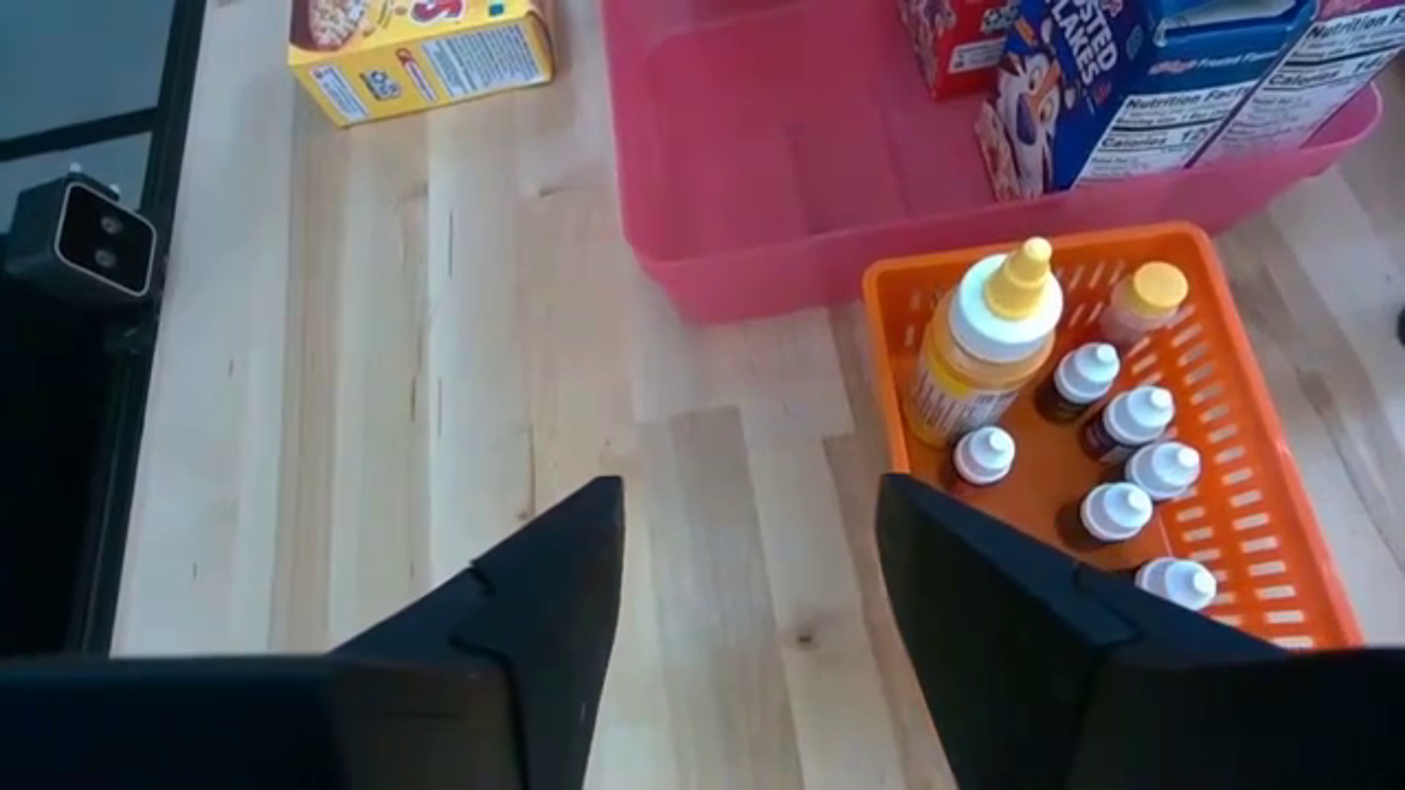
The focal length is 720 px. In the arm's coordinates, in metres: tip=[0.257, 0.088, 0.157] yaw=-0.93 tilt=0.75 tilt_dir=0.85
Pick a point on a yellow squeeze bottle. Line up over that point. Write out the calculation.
Yellow squeeze bottle: at (980, 352)
Spot straight below the gripper: (817, 600)
Error right in the picture ≈ 0.051 m
Error up in the picture ≈ 0.058 m
Picture right, in the arm's axes = (cos(yaw), sin(yaw)) = (cos(-0.93), sin(-0.93)) = (0.598, -0.802)
Picture up, in the arm's axes = (-sin(yaw), cos(yaw)) = (0.802, 0.598)
Move = error right × picture right + error up × picture up = 0.051 × (0.598, -0.802) + 0.058 × (0.802, 0.598) = (0.077, -0.006) m
Goal = tip + move = (0.257, 0.088) + (0.077, -0.006) = (0.334, 0.082) m
Length of the move = √(0.077² + (-0.006)²) = 0.077 m
Lined up before moving (within 0.02 m)? 0.077 ≥ 0.02, so no
